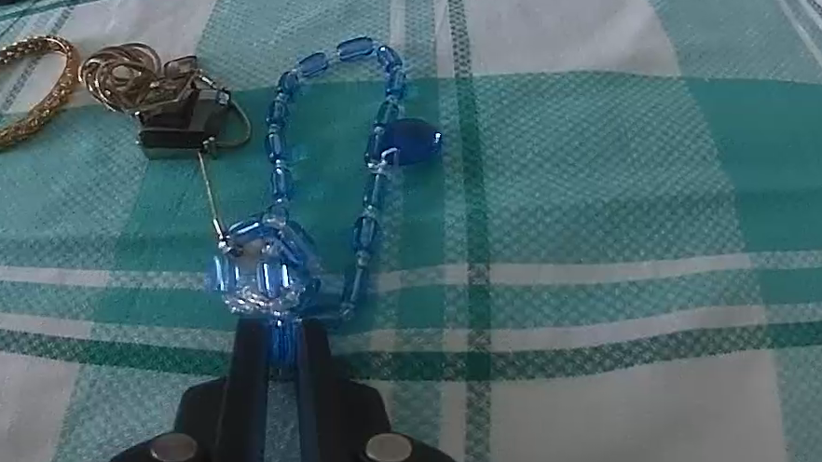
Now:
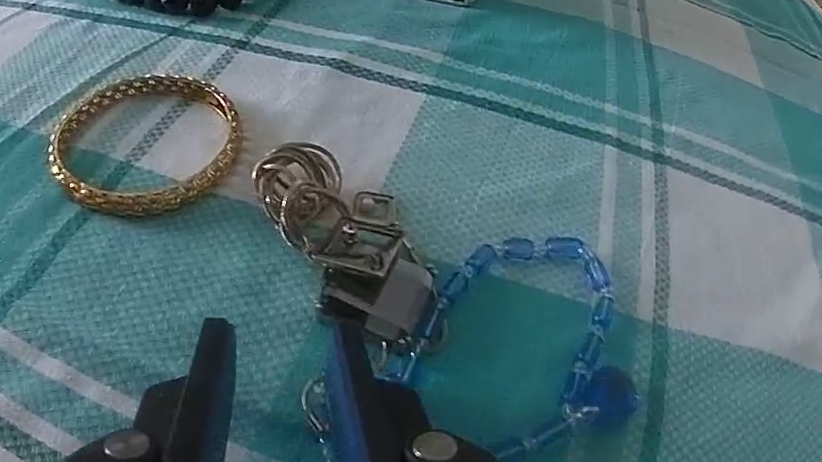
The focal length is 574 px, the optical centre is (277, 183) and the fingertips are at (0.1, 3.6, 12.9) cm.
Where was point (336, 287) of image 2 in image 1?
[149, 125]
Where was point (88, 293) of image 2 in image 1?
out of view
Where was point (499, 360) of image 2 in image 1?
[305, 143]
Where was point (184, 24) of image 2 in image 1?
[30, 5]
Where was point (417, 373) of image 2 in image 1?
[235, 172]
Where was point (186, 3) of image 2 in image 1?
out of view
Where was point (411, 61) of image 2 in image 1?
out of view
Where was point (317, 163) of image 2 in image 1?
[133, 53]
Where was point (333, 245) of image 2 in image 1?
[144, 99]
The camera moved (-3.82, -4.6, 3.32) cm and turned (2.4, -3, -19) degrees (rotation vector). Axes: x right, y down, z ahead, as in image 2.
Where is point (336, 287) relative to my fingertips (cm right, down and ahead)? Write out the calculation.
Same point in image 1: (149, 125)
Lens distortion: small
Without the rotation = (149, 125) rotated by (-2.4, 3, 19) degrees = (202, 116)
Shift in y = 116 - 287 = -171 px
Pixels from centre = 116 - 183 = -67 px
Depth = (focal length · move down - pixels from centre · move ahead) / shift = (574 · (-4.6) - (-67) · 3.32) / (-171) = (-2640.4 - (-222.44)) / (-171) = -2417.96 / (-171) = 14.1 cm
Right of the camera = (x - centre x) · depth / focal length = (336 - 277) · 14.1 / 574 = 1.4 cm
Down from the camera = (y - centre y) · depth / focal length = (287 - 183) · 14.1 / 574 = 2.6 cm
From the fingertips = (right, down, depth) - fingertips = (1.4, 2.6, 14.1) - (0.1, 3.6, 12.9) = (1.3, -1.0, 1.2) cm
Between the fingers? maybe
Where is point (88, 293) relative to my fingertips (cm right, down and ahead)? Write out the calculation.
Same point in image 1: out of view, so can't triangulate
Depth by eye ≈ 15.3 cm
Right of the camera ≈ -5.3 cm
Down from the camera ≈ 3.1 cm
From the fingertips = (right, down, depth) - fingertips = (-5.3, 3.1, 15.3) - (0.1, 3.6, 12.9) = (-5.4, -0.5, 2.4) cm
Between the fingers? no
